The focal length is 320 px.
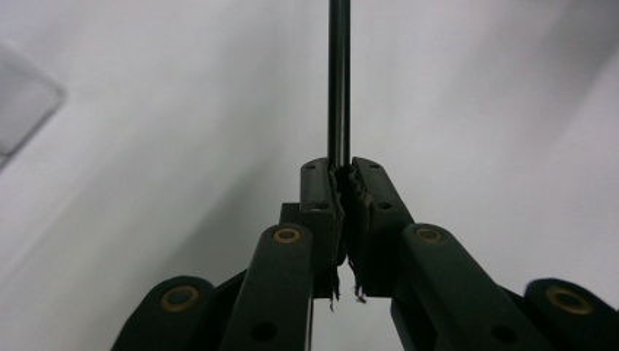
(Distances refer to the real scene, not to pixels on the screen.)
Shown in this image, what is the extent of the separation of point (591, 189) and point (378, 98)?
0.135m

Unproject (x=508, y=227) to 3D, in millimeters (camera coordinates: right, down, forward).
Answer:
(111, 29, 175)

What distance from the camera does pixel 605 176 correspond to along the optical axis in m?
0.184

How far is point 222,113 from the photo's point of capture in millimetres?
173

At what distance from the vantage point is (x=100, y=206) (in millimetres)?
161

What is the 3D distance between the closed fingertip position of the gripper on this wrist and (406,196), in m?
0.074

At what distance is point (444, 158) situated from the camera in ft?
0.585

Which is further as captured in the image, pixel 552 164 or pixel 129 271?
pixel 552 164

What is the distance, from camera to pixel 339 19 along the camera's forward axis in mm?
97

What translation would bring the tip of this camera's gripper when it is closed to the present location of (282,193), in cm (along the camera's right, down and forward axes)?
(-2.4, 0.2, 5.5)

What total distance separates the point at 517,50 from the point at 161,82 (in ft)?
0.693

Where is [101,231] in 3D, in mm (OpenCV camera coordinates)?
(-105, 28, 159)

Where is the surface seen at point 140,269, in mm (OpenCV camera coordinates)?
(-85, 47, 158)

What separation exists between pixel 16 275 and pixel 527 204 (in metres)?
0.269

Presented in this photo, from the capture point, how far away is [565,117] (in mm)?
188

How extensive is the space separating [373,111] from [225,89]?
8.3cm

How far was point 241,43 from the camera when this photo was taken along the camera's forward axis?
0.591ft

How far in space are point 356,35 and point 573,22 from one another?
139 mm

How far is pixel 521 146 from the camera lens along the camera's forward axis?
18.3 centimetres

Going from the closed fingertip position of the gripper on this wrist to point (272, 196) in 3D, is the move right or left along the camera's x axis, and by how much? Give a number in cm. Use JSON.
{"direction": "left", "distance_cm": 2.9}

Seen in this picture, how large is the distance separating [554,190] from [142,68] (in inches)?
9.55

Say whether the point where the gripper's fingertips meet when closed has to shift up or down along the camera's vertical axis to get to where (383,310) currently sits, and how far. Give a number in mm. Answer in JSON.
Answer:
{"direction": "down", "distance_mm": 62}

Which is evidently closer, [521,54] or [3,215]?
[3,215]

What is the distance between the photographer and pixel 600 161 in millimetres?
185
